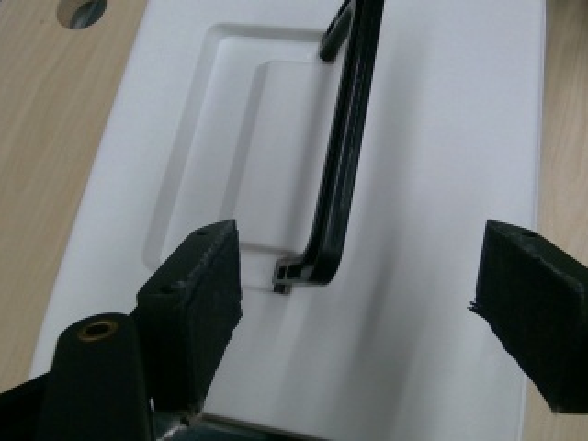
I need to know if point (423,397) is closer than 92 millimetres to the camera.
No.

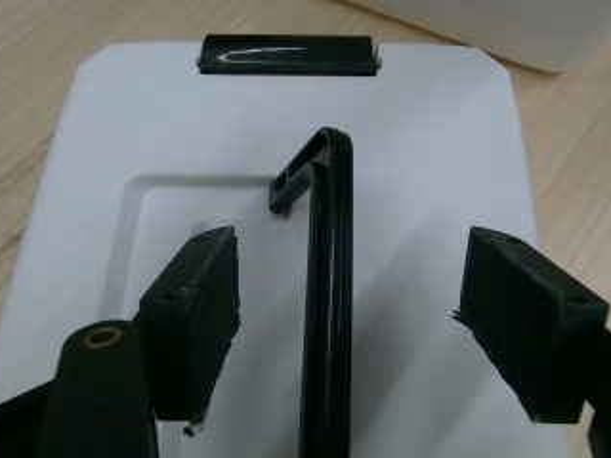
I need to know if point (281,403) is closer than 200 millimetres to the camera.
Yes.

